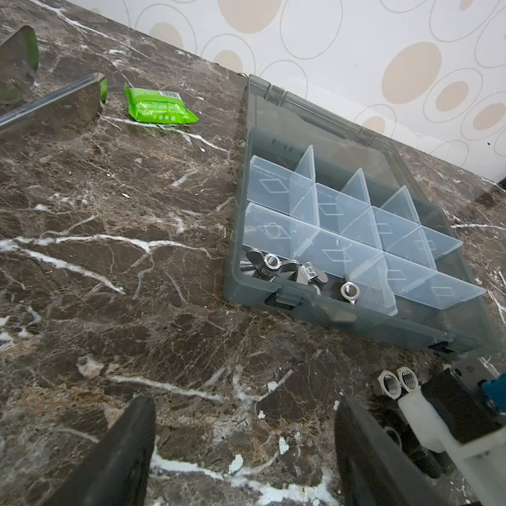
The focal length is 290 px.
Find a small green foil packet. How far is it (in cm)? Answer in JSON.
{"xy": [155, 106], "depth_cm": 33.7}
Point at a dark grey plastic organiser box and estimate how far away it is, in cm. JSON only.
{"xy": [287, 123], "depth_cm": 46.6}
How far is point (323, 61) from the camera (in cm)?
52.8
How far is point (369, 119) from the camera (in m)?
0.615
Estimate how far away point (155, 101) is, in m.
0.338
